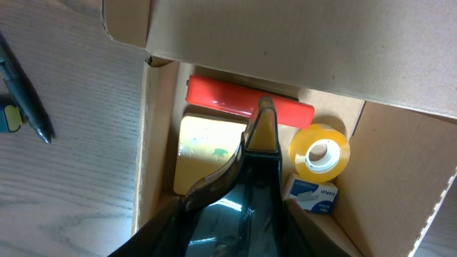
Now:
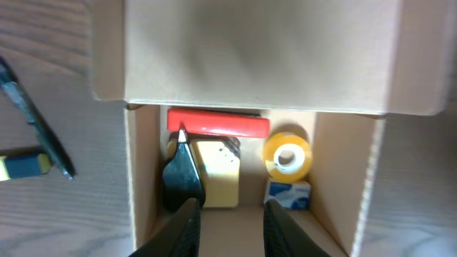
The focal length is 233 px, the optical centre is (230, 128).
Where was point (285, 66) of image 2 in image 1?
[385, 35]
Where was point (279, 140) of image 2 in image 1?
[316, 134]
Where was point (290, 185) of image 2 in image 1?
[316, 186]
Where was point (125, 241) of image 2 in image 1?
[107, 221]
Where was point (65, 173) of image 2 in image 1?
[39, 134]
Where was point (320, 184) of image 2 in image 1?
[351, 190]
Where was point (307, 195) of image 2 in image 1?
[332, 200]
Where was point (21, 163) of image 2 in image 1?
out of view
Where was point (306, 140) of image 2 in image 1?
[346, 138]
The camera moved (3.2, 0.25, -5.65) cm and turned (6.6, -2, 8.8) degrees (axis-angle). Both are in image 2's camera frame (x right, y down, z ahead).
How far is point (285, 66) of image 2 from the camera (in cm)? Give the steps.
Same point in image 1: (385, 35)
Lens distortion: small
Without the rotation = (385, 35) rotated by (-6.6, 2, -8.8) degrees = (376, 41)
Parallax in x = 376 − 285 = 91 px
Pixels from centre = 376 − 230 = 146 px
Depth = (focal length × move right − pixels from centre × move ahead) ÷ parallax = (233 × 3.2 − 146 × (-5.65)) ÷ 91 = (745.6 − (-824.9)) ÷ 91 = 1570.5 ÷ 91 = 17.3 cm
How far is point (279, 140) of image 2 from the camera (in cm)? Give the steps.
Same point in image 1: (316, 134)
Lens distortion: small
Without the rotation = (316, 134) rotated by (-6.6, 2, -8.8) degrees = (328, 147)
Parallax in x = 328 − 279 = 49 px
Pixels from centre = 328 − 230 = 98 px
Depth = (focal length × move right − pixels from centre × move ahead) ÷ parallax = (233 × 3.2 − 98 × (-5.65)) ÷ 49 = (745.6 − (-553.7)) ÷ 49 = 1299.3 ÷ 49 = 26.5 cm
